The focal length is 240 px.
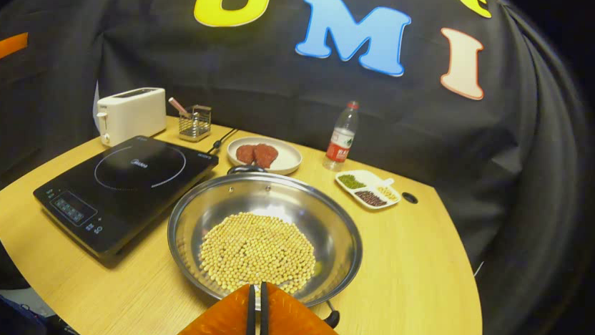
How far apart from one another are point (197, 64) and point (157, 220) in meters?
0.68

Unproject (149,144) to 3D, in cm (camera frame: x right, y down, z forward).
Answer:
(-34.7, -7.1, 46.4)

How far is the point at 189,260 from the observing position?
0.783ft

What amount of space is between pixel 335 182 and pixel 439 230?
321 mm

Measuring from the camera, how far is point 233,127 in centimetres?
81.3

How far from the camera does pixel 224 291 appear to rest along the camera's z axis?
23.0 centimetres

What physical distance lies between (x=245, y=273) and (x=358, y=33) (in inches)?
30.36

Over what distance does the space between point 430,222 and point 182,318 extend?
59.1 cm

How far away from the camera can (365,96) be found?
0.68 meters

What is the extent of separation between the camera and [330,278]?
27.3cm

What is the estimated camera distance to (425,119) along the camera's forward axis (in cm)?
65.9

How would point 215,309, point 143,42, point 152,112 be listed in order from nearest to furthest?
1. point 215,309
2. point 152,112
3. point 143,42

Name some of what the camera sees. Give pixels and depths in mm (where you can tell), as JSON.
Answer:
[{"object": "white toaster", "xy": [130, 115], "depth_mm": 477}, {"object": "black induction cooktop", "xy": [124, 187], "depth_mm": 307}, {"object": "wire utensil holder", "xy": [194, 122]}, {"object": "water bottle", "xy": [341, 137]}, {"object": "wide steel pot", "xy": [325, 230], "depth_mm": 359}]

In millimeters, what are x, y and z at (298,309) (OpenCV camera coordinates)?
(4, 85, 101)

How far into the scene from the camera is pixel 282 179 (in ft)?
1.31

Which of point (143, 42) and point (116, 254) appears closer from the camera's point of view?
point (116, 254)

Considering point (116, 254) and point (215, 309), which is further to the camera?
point (116, 254)

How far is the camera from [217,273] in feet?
0.84
